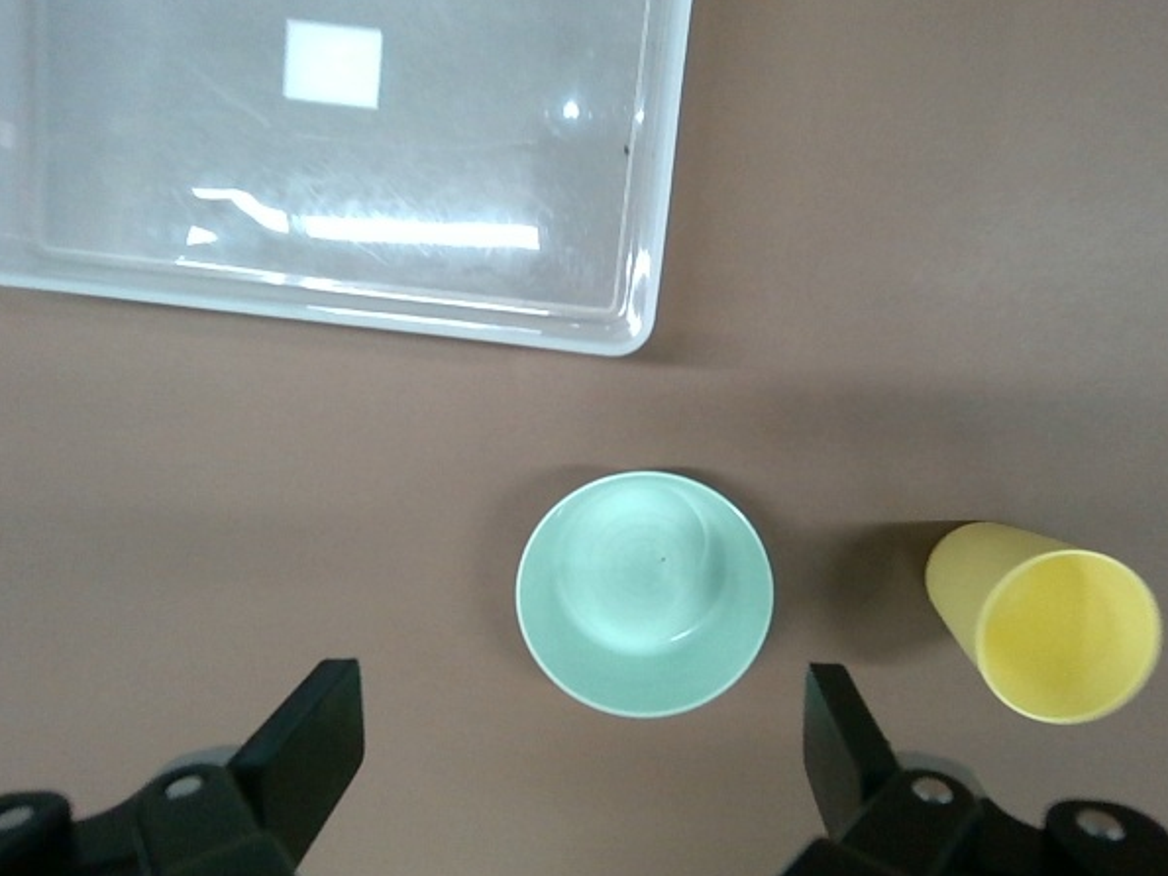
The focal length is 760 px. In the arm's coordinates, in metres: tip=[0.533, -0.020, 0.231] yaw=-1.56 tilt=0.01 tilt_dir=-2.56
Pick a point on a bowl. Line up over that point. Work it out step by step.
Bowl: at (642, 592)
Going straight down, the gripper lands at: (609, 501)
Error right in the picture ~ 0.016 m
Error up in the picture ~ -0.049 m
Picture right, in the arm's axes = (cos(yaw), sin(yaw)) = (cos(-1.56), sin(-1.56)) = (0.011, -1.000)
Picture up, in the arm's axes = (-sin(yaw), cos(yaw)) = (1.000, 0.011)
Move = error right * picture right + error up * picture up = 0.016 * (0.011, -1.000) + (-0.049) * (1.000, 0.011) = (-0.049, -0.017) m
Target = tip + move = (0.533, -0.020) + (-0.049, -0.017) = (0.484, -0.037) m
Length of the move = sqrt((-0.049)**2 + (-0.017)**2) = 0.052 m
Lined up before moving (within 0.02 m)? 0.052 >= 0.02, so no
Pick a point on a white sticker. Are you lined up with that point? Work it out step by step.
White sticker: at (332, 59)
Going straight down, the gripper lands at: (609, 501)
Error right in the picture ~ -0.127 m
Error up in the picture ~ 0.217 m
Picture right, in the arm's axes = (cos(yaw), sin(yaw)) = (cos(-1.56), sin(-1.56)) = (0.011, -1.000)
Picture up, in the arm's axes = (-sin(yaw), cos(yaw)) = (1.000, 0.011)
Move = error right * picture right + error up * picture up = -0.127 * (0.011, -1.000) + 0.217 * (1.000, 0.011) = (0.216, 0.129) m
Target = tip + move = (0.533, -0.020) + (0.216, 0.129) = (0.749, 0.109) m
Length of the move = sqrt(0.216**2 + 0.129**2) = 0.252 m
Lined up (within 0.02 m)? 0.252 >= 0.02, so no
